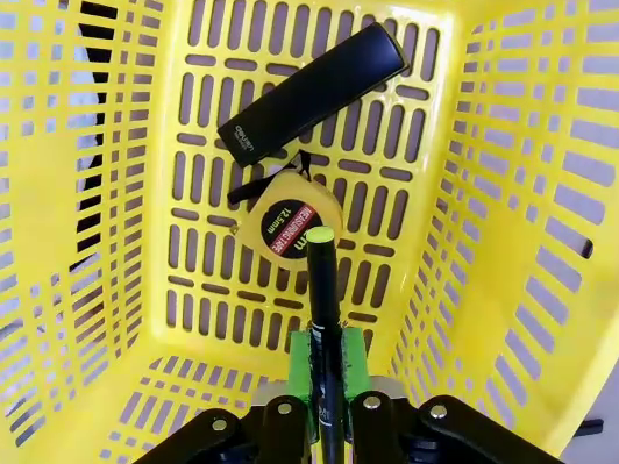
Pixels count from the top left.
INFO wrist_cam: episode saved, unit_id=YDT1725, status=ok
**Question:** Next: depth of the yellow-and-black tape measure @ x=289, y=227 minus depth of the thin black pen @ x=324, y=343.
**Answer:** 12.3 centimetres.

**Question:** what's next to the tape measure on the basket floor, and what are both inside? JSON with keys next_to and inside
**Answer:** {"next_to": "long black case-like object", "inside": "yellow basket"}

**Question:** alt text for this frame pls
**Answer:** A gripper holds a dark pen over a yellow plastic basket with a few items in it.

**Question:** checking depth order, point x=399, y=323 or point x=29, y=254 nearer the camera?
**Answer:** Point x=29, y=254.

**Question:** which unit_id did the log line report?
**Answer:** unit_id is YDT1725

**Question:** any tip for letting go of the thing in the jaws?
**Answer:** Lower it close to the basket floor and clear of the other items before opening the jaws, so it doesn't drop and roll.

**Question:** whether point x=560, y=298 is farther from the viewer than point x=200, y=371
**Answer:** Nope.

**Question:** does point x=277, y=377 sit closer to the lens than point x=296, y=134 does
**Answer:** Nope.

